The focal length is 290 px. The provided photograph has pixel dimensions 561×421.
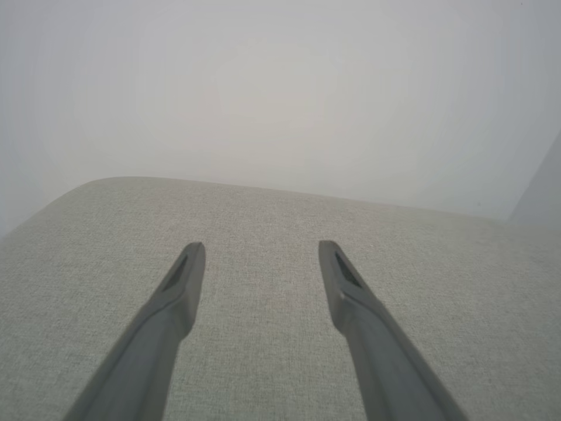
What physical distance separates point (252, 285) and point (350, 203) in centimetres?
27.1

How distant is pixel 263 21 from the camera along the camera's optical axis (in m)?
0.54

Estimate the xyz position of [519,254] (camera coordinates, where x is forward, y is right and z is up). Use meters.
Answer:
(0.411, 0.333, -0.061)

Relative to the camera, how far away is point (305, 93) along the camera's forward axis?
0.61 metres

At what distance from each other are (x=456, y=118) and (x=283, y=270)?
584mm

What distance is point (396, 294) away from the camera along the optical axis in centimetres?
30.3

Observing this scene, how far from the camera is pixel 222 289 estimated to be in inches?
11.06

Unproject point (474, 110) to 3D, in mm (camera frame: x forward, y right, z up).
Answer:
(641, 429, 223)

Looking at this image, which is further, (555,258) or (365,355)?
(555,258)

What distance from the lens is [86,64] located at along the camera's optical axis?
0.57 meters

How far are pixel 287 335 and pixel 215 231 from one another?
164mm

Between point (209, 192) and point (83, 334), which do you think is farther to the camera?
point (209, 192)

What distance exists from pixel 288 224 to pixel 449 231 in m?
0.25

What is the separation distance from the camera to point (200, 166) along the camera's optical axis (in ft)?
2.26

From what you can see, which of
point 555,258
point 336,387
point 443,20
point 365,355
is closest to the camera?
point 365,355

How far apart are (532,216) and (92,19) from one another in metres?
1.14

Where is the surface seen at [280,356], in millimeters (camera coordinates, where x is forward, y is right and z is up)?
(231, -1, -116)

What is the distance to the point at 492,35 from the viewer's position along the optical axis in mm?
567

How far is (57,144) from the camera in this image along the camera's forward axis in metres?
0.65

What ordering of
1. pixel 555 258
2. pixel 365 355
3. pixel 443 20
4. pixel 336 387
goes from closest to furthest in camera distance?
1. pixel 365 355
2. pixel 336 387
3. pixel 555 258
4. pixel 443 20

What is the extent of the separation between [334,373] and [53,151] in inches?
30.86

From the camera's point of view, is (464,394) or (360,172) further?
(360,172)

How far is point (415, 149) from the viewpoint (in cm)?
68.3
